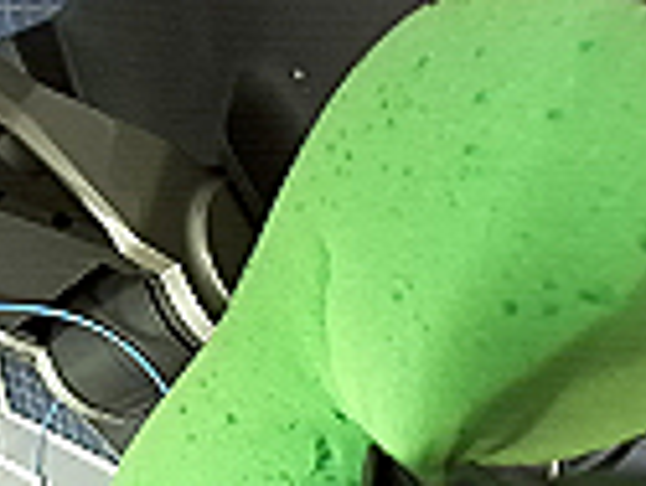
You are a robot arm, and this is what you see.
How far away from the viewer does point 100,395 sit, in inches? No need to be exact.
Point 100,395 sits about 11 in away.
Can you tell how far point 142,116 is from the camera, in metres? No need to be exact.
About 0.36 m.
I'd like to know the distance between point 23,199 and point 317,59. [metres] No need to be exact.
I get 0.17 m.
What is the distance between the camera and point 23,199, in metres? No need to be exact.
0.20 m from the camera.
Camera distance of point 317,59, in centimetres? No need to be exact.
Estimated at 26 cm.
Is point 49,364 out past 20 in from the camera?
no
